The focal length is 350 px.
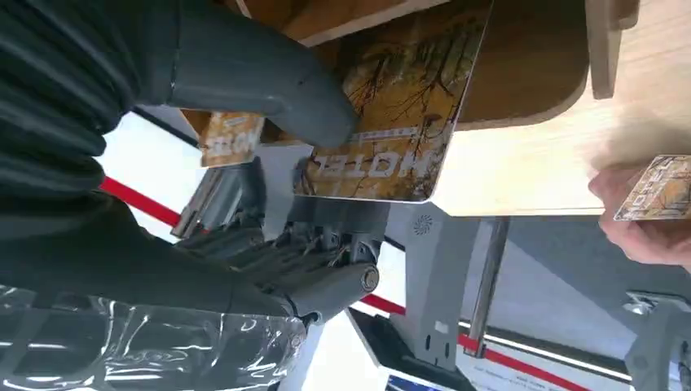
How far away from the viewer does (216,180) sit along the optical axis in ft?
4.16

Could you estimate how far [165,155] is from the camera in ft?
9.43

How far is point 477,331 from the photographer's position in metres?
1.68

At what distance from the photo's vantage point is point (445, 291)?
126.5cm
